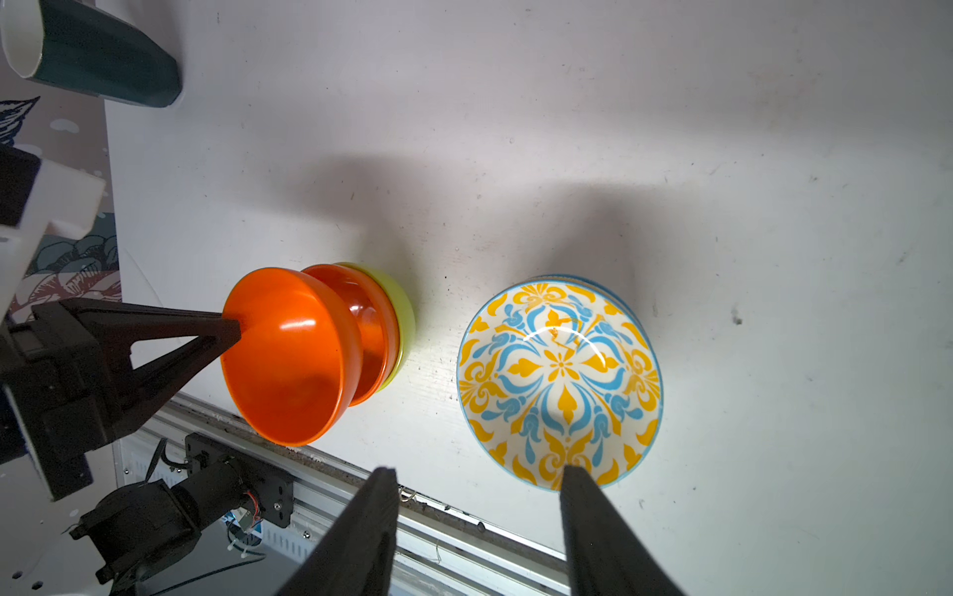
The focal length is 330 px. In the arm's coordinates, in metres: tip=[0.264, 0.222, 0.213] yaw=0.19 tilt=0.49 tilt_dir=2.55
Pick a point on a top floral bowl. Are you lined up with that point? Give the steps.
Top floral bowl: pixel (557, 367)
Where the gripper would land: (555, 344)
Offset right in the picture ~ 0.002 m
Offset up in the picture ~ -0.017 m
Picture right, in the arm's axes = (cos(yaw), sin(yaw)) = (cos(0.19), sin(0.19)) = (0.982, 0.189)
Picture up, in the arm's axes = (-sin(yaw), cos(yaw)) = (-0.189, 0.982)
Move = offset right * picture right + offset up * picture up = 0.002 * (0.982, 0.189) + (-0.017) * (-0.189, 0.982) = (0.005, -0.016) m
New position = tip + move = (0.264, 0.222) + (0.005, -0.016) = (0.269, 0.206) m
Length of the move = sqrt(0.005**2 + (-0.016)**2) = 0.017 m
Lined up (within 0.02 m)? 0.017 < 0.02, so yes
